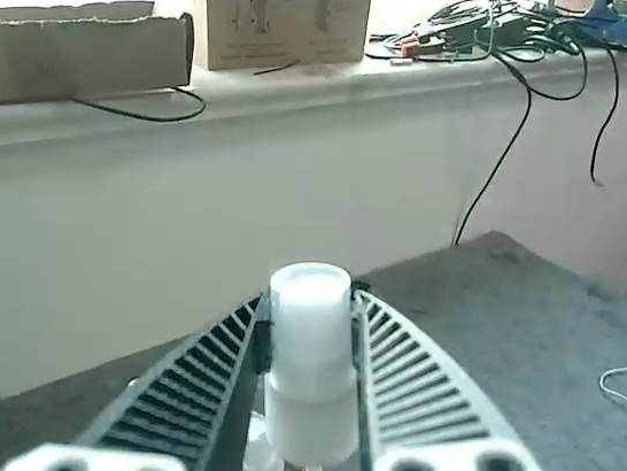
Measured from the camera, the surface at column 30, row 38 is 32.9 centimetres away.
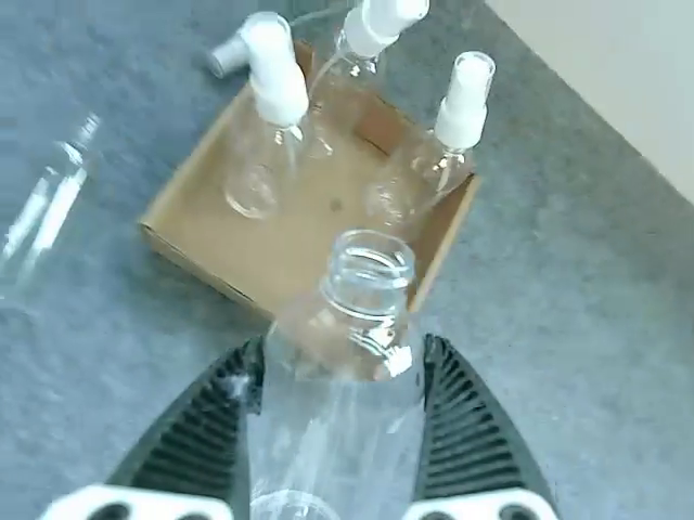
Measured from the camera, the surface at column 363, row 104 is 29.9 centimetres away.
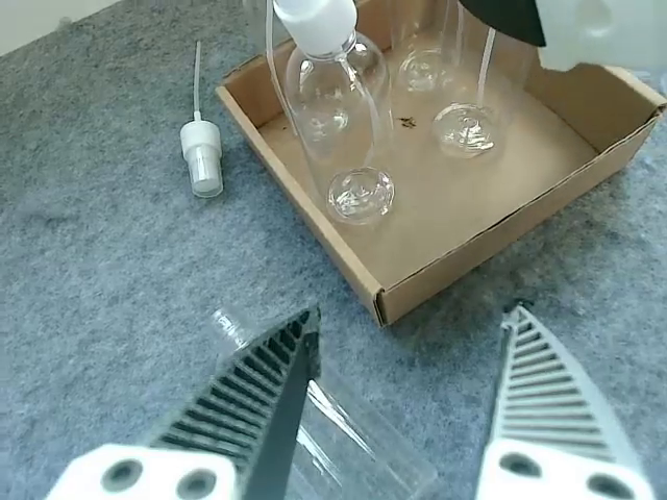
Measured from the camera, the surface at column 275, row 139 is 27.8 centimetres away.
